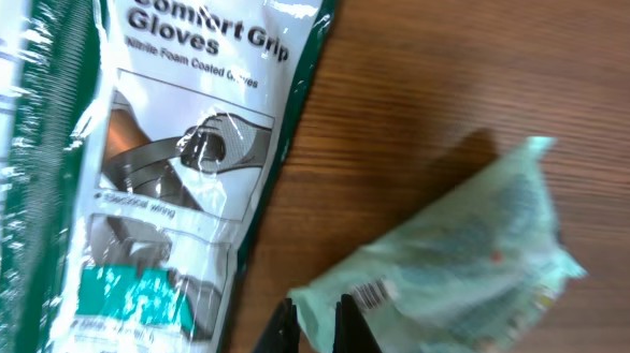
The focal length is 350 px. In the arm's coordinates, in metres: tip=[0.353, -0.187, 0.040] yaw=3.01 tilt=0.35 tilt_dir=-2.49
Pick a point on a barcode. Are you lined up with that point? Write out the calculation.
Barcode: pixel (371, 293)
Going straight down, the gripper lands at: (284, 248)
Gap right in the picture ~ 0.030 m
Gap up in the picture ~ -0.014 m
Picture right, in the arm's axes = (cos(yaw), sin(yaw)) = (cos(3.01), sin(3.01)) = (-0.991, 0.131)
Picture up, in the arm's axes = (-sin(yaw), cos(yaw)) = (-0.131, -0.991)
Move = gap right * picture right + gap up * picture up = 0.030 * (-0.991, 0.131) + (-0.014) * (-0.131, -0.991) = (-0.028, 0.018) m
New position = tip + move = (0.353, -0.187) + (-0.028, 0.018) = (0.325, -0.169) m
Distance to move = sqrt((-0.028)**2 + 0.018**2) = 0.033 m
Lined up (within 0.02 m)? 0.033 >= 0.02, so no
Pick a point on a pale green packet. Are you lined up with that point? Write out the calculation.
Pale green packet: pixel (457, 280)
Going straight down, the gripper lands at: (284, 248)
Gap right in the picture ~ 0.065 m
Gap up in the picture ~ -0.010 m
Picture right, in the arm's axes = (cos(yaw), sin(yaw)) = (cos(3.01), sin(3.01)) = (-0.991, 0.131)
Picture up, in the arm's axes = (-sin(yaw), cos(yaw)) = (-0.131, -0.991)
Move = gap right * picture right + gap up * picture up = 0.065 * (-0.991, 0.131) + (-0.010) * (-0.131, -0.991) = (-0.063, 0.018) m
New position = tip + move = (0.353, -0.187) + (-0.063, 0.018) = (0.290, -0.169) m
Distance to move = sqrt((-0.063)**2 + 0.018**2) = 0.066 m
Lined up (within 0.02 m)? 0.066 >= 0.02, so no
